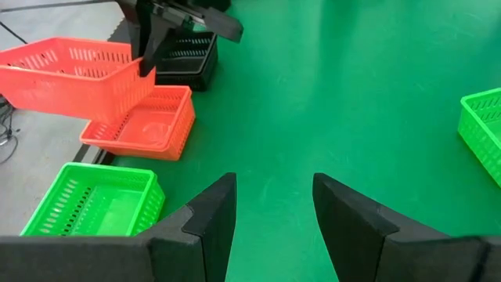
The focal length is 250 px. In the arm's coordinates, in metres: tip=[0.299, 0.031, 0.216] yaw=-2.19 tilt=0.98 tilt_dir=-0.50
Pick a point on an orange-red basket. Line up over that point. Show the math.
Orange-red basket: pixel (68, 77)
Where the gripper would land: (298, 271)
Gap right in the picture ≈ -0.195 m
Gap up in the picture ≈ 0.145 m
Picture right, in the arm's axes = (cos(yaw), sin(yaw)) = (cos(-2.19), sin(-2.19)) = (-0.580, -0.814)
Picture up, in the arm's axes = (-sin(yaw), cos(yaw)) = (0.814, -0.580)
Move = gap right × picture right + gap up × picture up = -0.195 × (-0.580, -0.814) + 0.145 × (0.814, -0.580) = (0.231, 0.075) m
New position = tip + move = (0.299, 0.031) + (0.231, 0.075) = (0.530, 0.106) m
Distance to move = √(0.231² + 0.075²) = 0.243 m
Lined up to begin with (within 0.02 m)? 0.243 ≥ 0.02, so no
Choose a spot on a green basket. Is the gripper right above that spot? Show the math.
Green basket: pixel (103, 200)
Where the gripper would land: (298, 271)
Gap right in the picture ≈ -0.280 m
Gap up in the picture ≈ 0.105 m
Picture right, in the arm's axes = (cos(yaw), sin(yaw)) = (cos(-2.19), sin(-2.19)) = (-0.580, -0.814)
Picture up, in the arm's axes = (-sin(yaw), cos(yaw)) = (0.814, -0.580)
Move = gap right × picture right + gap up × picture up = -0.280 × (-0.580, -0.814) + 0.105 × (0.814, -0.580) = (0.248, 0.167) m
New position = tip + move = (0.299, 0.031) + (0.248, 0.167) = (0.547, 0.198) m
Distance to move = √(0.248² + 0.167²) = 0.299 m
Lined up (within 0.02 m)? 0.299 ≥ 0.02, so no
